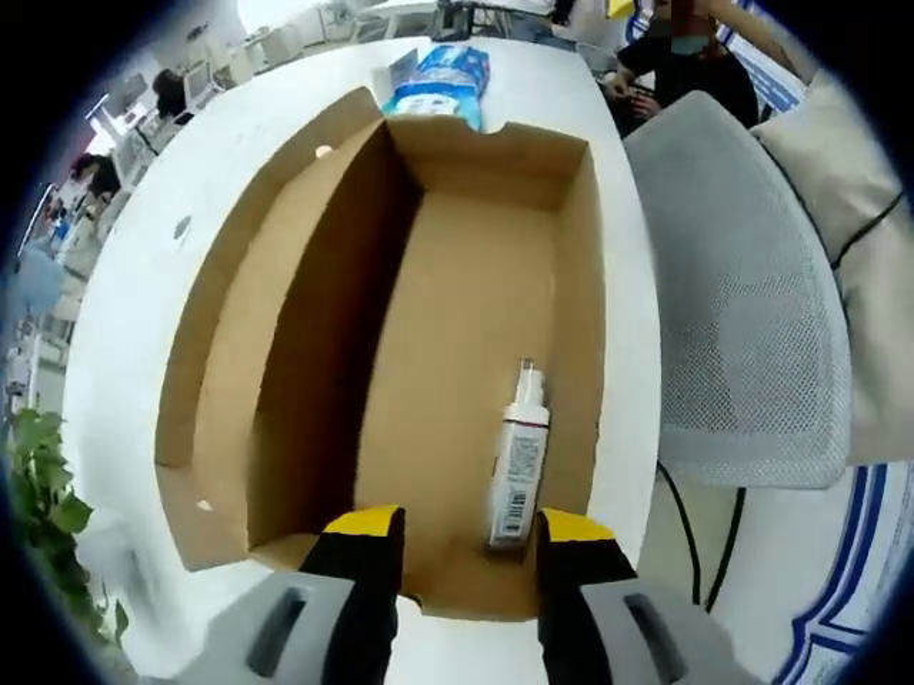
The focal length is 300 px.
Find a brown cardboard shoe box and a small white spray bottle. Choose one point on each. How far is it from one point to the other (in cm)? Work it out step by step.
Brown cardboard shoe box: pixel (382, 277), depth ≈ 21.7 cm
Small white spray bottle: pixel (524, 424), depth ≈ 17.6 cm
Gap across the image ≈ 14.5 cm
Depth gap = 21.7 - 17.6 = 4.1 cm
Straight-line distance = √(gap across the image² + depth gap²) = √(14.5² + 4.1²) = 15.1 cm
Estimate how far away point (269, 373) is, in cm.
12.1
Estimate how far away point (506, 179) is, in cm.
21.2
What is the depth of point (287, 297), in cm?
12.7
